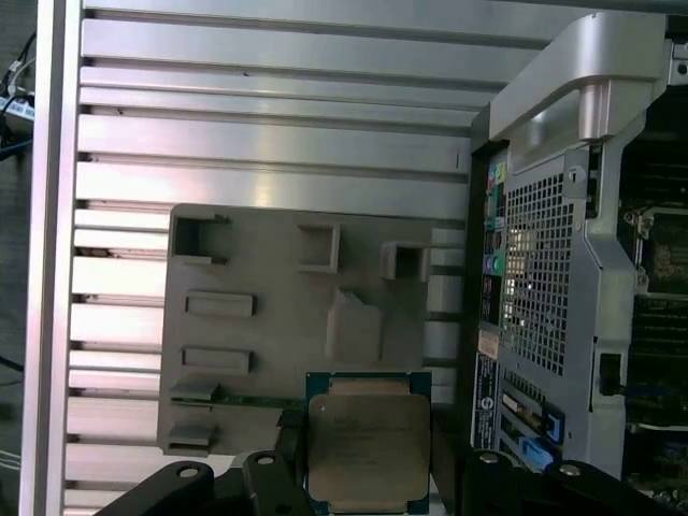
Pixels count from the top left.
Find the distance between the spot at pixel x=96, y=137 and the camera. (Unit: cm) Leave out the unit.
35.2
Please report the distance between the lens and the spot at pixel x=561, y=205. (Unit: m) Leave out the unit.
0.233
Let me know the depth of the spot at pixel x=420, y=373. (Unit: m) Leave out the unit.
0.157
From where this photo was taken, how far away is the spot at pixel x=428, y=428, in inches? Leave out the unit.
5.7
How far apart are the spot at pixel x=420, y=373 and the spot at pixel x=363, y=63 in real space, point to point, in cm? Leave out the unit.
29.1
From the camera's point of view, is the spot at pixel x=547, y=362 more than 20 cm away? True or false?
True.
